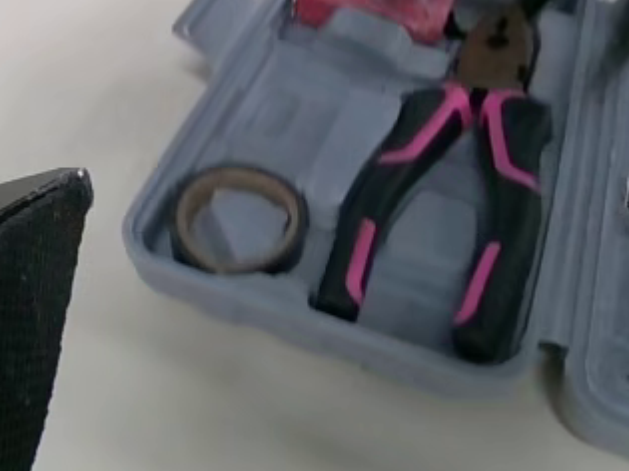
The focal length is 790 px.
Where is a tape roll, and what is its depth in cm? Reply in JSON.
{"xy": [252, 180], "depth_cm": 25.4}
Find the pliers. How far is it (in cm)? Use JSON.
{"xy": [488, 94], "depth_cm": 27.8}
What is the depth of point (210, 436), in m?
0.206
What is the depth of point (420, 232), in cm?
25.0
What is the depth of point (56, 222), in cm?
8.9
